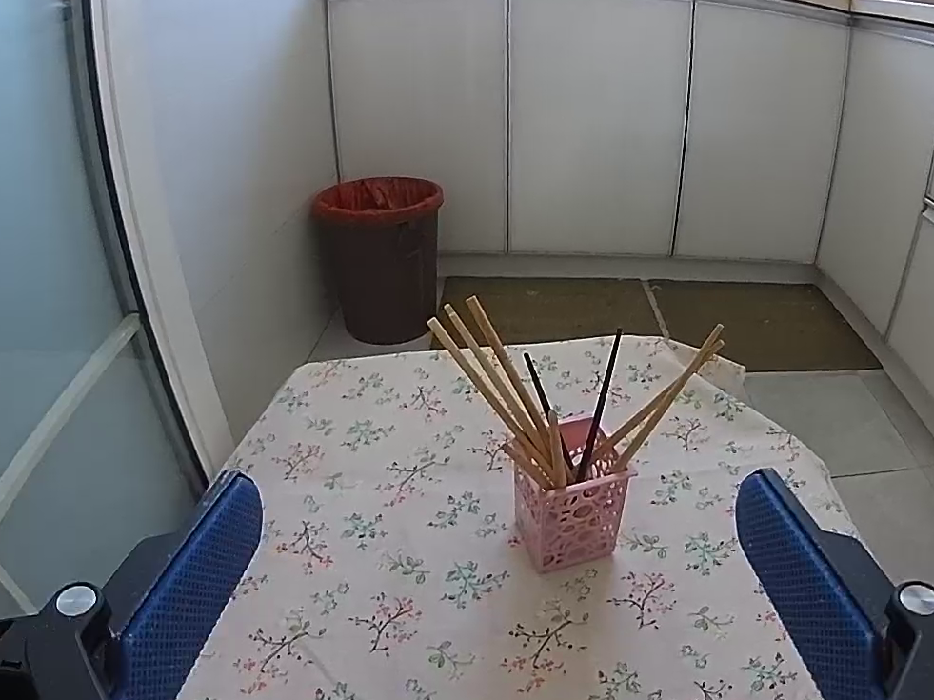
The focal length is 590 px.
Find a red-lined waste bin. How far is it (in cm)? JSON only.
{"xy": [377, 227], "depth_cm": 107.7}
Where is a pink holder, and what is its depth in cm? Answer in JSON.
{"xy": [567, 528], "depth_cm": 42.7}
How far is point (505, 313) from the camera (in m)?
1.327
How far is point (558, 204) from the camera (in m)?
1.351
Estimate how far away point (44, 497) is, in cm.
31.3
